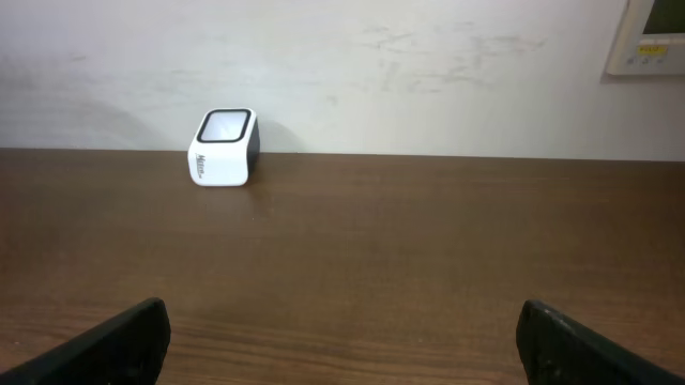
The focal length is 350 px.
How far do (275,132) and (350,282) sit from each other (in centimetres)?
38.0

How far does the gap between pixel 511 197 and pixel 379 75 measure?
280mm

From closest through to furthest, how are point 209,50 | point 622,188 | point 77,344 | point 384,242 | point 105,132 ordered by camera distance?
point 77,344 → point 384,242 → point 622,188 → point 209,50 → point 105,132

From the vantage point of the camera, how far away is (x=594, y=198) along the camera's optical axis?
48.3cm

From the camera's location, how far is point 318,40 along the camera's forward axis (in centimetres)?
55.7

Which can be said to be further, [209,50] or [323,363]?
[209,50]

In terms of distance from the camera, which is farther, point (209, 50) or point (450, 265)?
point (209, 50)

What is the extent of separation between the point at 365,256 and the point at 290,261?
8.2 centimetres

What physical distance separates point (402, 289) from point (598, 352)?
27.9 cm

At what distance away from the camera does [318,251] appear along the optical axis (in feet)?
1.29

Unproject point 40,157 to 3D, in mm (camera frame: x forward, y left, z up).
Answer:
(667, 581, 65)

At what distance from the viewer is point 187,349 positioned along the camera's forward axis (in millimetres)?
283

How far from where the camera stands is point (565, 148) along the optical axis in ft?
1.97

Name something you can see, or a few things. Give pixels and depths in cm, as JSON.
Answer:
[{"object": "small wall panel", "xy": [648, 39], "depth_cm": 50.6}]

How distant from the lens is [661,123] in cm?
56.3

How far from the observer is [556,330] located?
7.7 centimetres

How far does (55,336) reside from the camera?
29.7 cm

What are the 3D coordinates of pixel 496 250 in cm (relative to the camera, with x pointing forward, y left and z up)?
(38.4, -17.4, -6.6)
